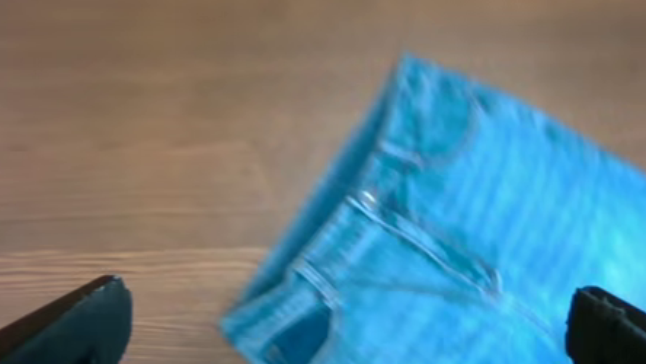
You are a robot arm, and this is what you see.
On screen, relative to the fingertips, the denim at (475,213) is higher.
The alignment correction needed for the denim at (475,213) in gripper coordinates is 135 mm right and 234 mm down.
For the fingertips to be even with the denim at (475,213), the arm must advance 359 mm.
